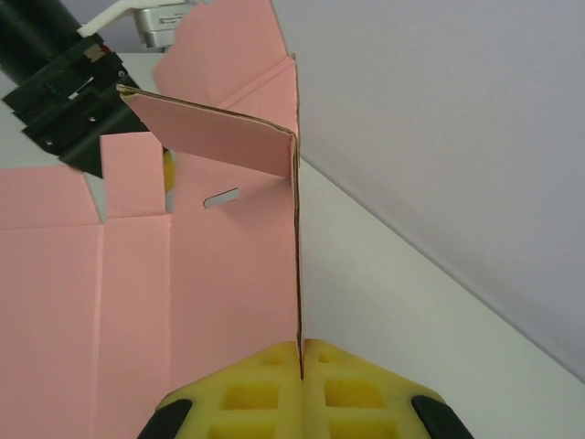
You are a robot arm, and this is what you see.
Between pixel column 187, row 321 and pixel column 184, row 180, what's the distance in cm? Return JSON.
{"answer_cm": 6.5}
Next: depth of pixel column 469, row 133 minus depth of pixel column 139, row 185. Use cm. Return JSON.
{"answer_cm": 29.3}
camera to pixel column 358, row 89 distance pls
Use cm. Return JSON.
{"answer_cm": 55.6}
depth check: pixel column 187, row 321 vs pixel column 395, row 263, which is farther
Return JSON.
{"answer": "pixel column 395, row 263"}
What's the z-distance of pixel column 184, row 180 from the camera in cm? Return JSON.
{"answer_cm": 16.9}
So how far away from us is pixel column 416, row 104 in this picture in cm? Return JSON.
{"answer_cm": 50.2}
Length of the straight line joining pixel column 358, row 89 and pixel column 395, row 263 in cm? Return JSON.
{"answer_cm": 27.4}
How far is pixel column 469, row 133 away from pixel column 139, row 185 in cm? Return JSON.
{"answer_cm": 43.4}
